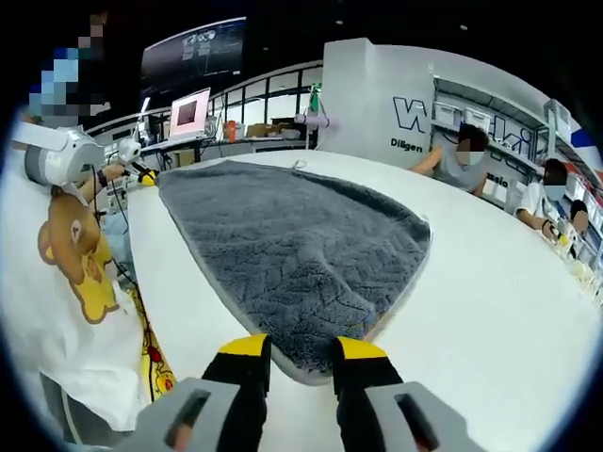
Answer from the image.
### Between the pink screen seen at (190, 111) and the spot at (433, 217), what's closest to the camera? Reply in plain English.
It looks like the spot at (433, 217) is nearer.

### Not the pixel distance, the real one: how far is the spot at (356, 226) from the pink screen seen at (190, 111)? Reply in plain English.
1000 mm or so.

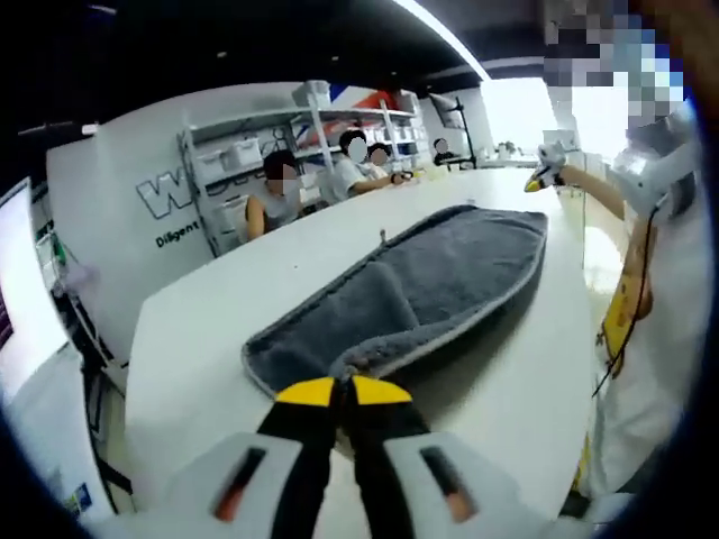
### Between the spot at (261, 90) and the white table seen at (214, 337), what's closest to the camera? Reply in plain English.
It looks like the white table seen at (214, 337) is nearer.

### Not the pixel distance, the real one: how far is the grey towel seen at (438, 275) from the white table seen at (214, 337)? Reply in plain English.
395 mm or so.

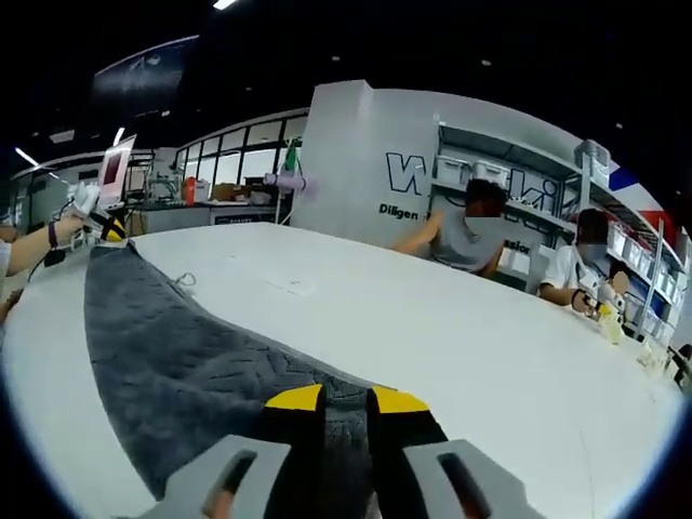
### Between the spot at (531, 380) and the towel seen at (184, 358), what's closest to the camera? Reply in plain English.
It looks like the towel seen at (184, 358) is nearer.

### Not the pixel distance, the real one: how far is the towel seen at (184, 358) from the spot at (483, 323)? Reply in plain English.
477 mm or so.

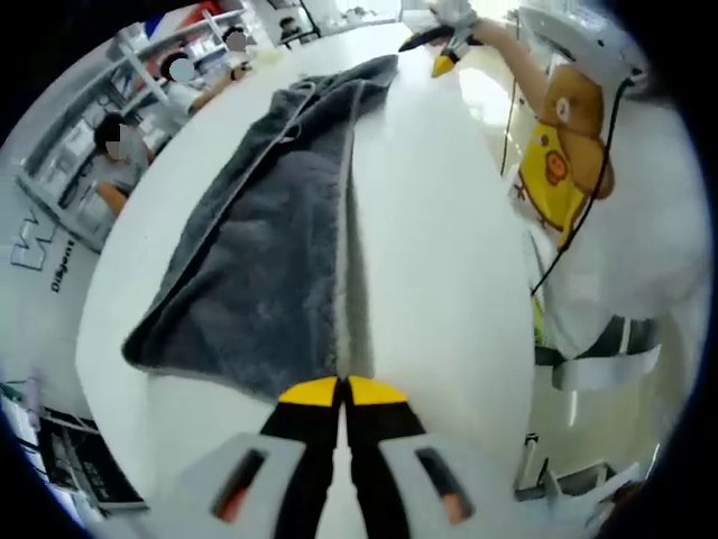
### Between the grey fleecy towel seen at (269, 247) and the round white table seen at (438, 258), what's closest to the camera? Reply in plain English.
It looks like the round white table is nearer.

### Not the pixel distance, the real one: how far is the grey fleecy towel seen at (269, 247) from the round white table seen at (438, 258)? Reply in plain English.
139 mm or so.

